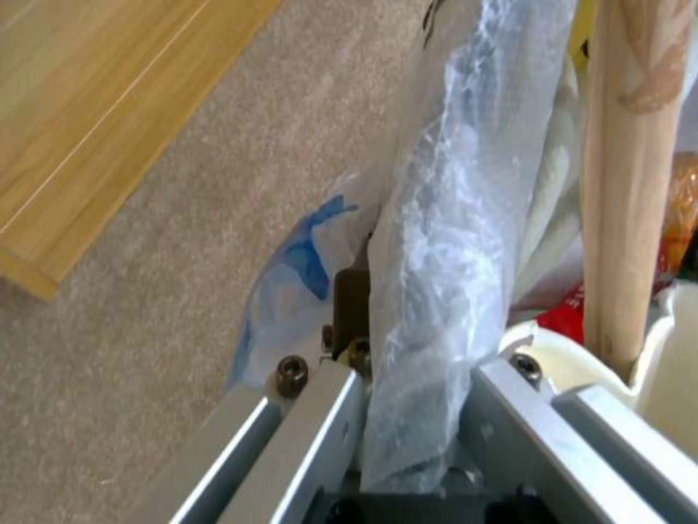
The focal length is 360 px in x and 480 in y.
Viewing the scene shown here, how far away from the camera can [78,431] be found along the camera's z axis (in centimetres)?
33.5

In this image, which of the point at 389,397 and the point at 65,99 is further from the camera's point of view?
the point at 65,99

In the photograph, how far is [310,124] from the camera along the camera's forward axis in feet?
1.541

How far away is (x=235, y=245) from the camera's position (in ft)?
1.340

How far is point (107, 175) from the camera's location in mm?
367

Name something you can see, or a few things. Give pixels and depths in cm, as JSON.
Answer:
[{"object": "wooden stick", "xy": [625, 181], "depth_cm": 10.3}]

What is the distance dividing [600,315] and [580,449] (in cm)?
7.6

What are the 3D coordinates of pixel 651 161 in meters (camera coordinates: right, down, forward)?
(0.086, -0.022, 0.098)

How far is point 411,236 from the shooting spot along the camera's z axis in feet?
0.288

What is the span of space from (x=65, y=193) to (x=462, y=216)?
38.7 centimetres

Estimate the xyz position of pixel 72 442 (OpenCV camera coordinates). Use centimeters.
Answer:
(-26.2, 12.6, 33.3)

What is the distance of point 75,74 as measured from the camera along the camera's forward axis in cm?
32.1

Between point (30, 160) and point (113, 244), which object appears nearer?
point (30, 160)

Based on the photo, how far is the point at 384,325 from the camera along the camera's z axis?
8.8 centimetres

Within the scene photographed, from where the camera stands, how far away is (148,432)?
34.4 centimetres

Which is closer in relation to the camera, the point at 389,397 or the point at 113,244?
the point at 389,397

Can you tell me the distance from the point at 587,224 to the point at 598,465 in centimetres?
7.4

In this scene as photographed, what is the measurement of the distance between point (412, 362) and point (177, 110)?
16.94 inches
